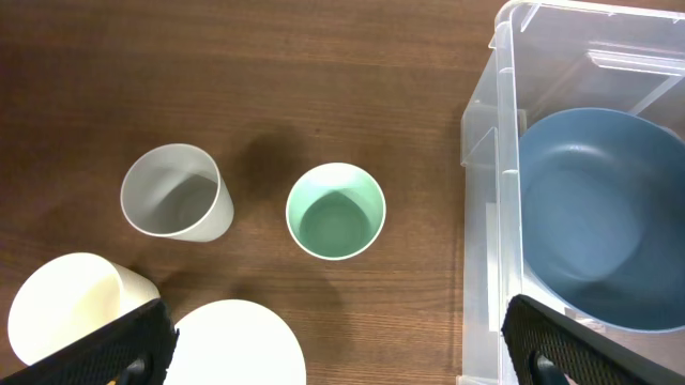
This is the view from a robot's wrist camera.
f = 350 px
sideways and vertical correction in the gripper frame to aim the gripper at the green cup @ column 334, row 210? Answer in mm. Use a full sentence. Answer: The alignment correction needed for the green cup @ column 334, row 210 in the end effector's frame is 9 mm to the left and 96 mm down.
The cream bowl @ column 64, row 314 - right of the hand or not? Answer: No.
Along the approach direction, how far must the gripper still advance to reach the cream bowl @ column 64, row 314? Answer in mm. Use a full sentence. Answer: The remaining forward travel before the fingers are even with the cream bowl @ column 64, row 314 is 136 mm.
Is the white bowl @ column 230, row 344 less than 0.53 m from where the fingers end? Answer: Yes.
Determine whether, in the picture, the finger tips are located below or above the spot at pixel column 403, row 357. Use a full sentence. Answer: The finger tips appear above the spot at pixel column 403, row 357 in the picture.
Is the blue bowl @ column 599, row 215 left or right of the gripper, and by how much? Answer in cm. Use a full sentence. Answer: The sideways correction needed to align the end effector with the blue bowl @ column 599, row 215 is 26.6 cm to the right.
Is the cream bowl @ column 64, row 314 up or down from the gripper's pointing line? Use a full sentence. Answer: To aim directly at the cream bowl @ column 64, row 314, the end effector must shift, in its own frame, down.
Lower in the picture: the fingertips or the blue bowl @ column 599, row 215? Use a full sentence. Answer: The fingertips are lower in the picture.
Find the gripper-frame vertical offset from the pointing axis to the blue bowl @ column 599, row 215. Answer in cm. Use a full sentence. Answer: The up/down move of the end effector in its own frame that lines it up with the blue bowl @ column 599, row 215 is 10.5 cm down.
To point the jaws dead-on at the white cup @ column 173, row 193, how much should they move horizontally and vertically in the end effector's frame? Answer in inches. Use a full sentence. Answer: Aligning the claw with the white cup @ column 173, row 193 in the end effector's frame takes 6.4 in to the left and 2.9 in down.
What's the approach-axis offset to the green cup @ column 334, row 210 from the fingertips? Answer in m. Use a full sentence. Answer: The fingertips would come level with the green cup @ column 334, row 210 after a forward move of 0.235 m.
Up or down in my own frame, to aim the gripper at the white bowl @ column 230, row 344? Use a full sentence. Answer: In the end effector's frame, the vertical direction toward the white bowl @ column 230, row 344 is down.
